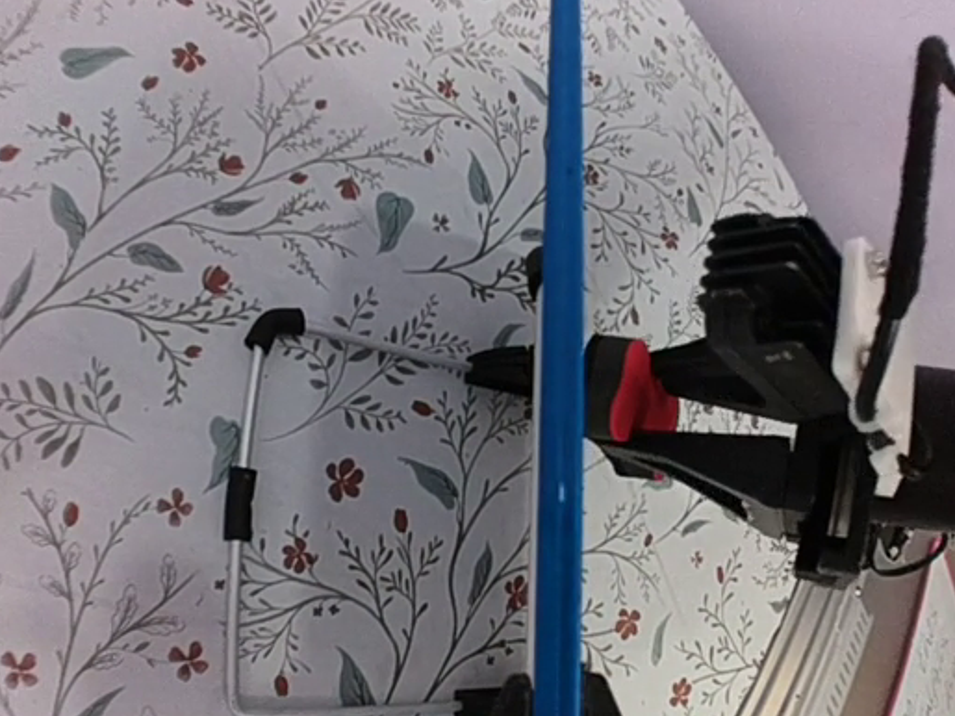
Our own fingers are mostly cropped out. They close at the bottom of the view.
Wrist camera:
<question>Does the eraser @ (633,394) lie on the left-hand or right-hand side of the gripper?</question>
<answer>I'm going with right.</answer>
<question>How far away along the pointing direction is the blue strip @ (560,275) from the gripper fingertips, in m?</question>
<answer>Still 0.019 m.</answer>
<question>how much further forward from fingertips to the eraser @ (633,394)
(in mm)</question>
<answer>Still 135 mm.</answer>
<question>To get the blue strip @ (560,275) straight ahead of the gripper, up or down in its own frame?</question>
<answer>The gripper should go up.</answer>
